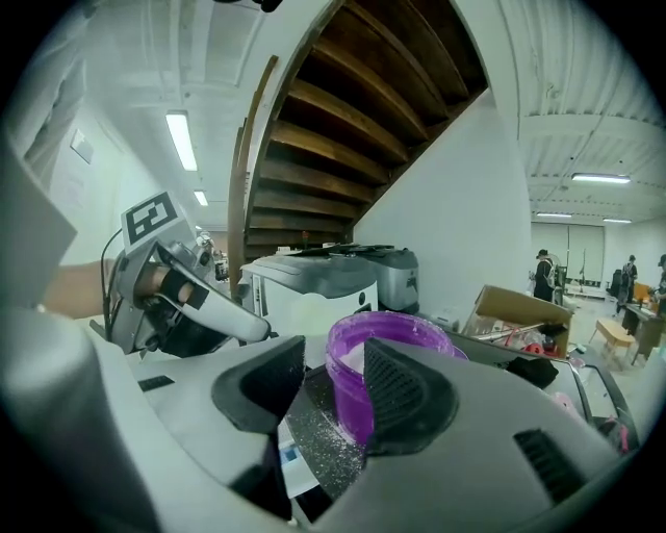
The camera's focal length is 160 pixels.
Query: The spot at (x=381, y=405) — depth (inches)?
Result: 2.8 inches.
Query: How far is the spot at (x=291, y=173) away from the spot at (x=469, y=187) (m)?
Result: 1.380 meters.
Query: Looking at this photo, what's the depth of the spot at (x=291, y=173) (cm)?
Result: 108.1 centimeters.
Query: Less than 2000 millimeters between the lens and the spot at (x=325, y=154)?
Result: Yep.
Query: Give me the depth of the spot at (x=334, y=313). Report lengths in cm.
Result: 51.8 centimeters.
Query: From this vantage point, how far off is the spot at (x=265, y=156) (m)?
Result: 0.936 meters.
